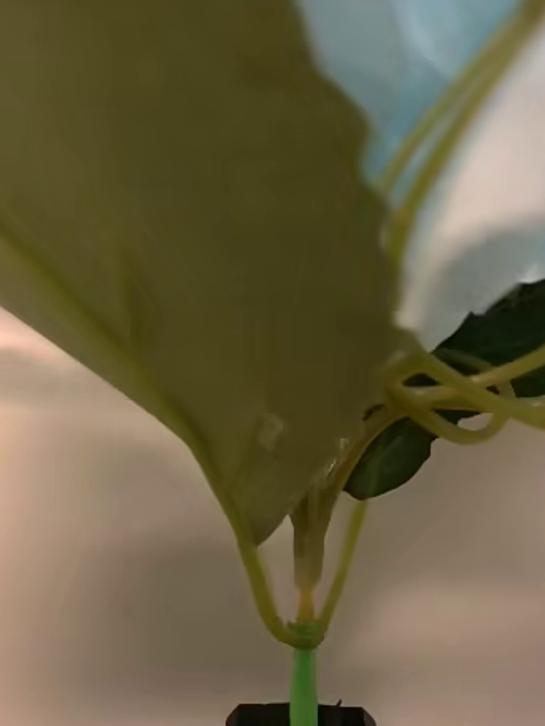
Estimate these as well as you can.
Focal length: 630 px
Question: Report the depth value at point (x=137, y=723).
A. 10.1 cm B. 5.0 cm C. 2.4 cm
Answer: A.

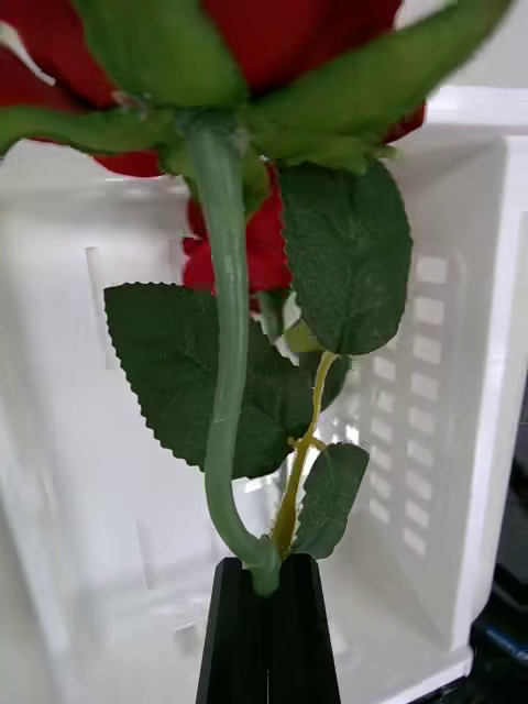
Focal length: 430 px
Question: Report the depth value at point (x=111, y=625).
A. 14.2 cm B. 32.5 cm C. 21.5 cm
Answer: B.

